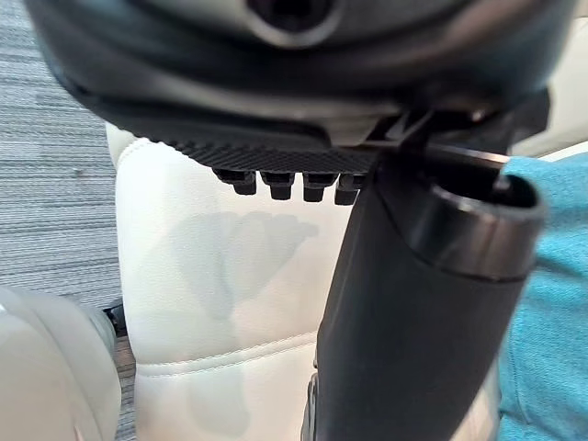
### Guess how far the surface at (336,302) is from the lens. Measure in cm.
6.3 centimeters

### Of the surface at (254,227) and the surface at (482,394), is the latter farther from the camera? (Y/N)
Y

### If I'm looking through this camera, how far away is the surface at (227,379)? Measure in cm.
19.8 centimeters

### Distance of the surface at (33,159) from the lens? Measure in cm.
61.8 centimeters

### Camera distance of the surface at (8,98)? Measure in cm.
60.3 centimeters

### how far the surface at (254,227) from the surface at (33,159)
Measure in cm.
73.0 centimeters

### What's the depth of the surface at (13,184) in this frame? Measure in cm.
60.0 centimeters

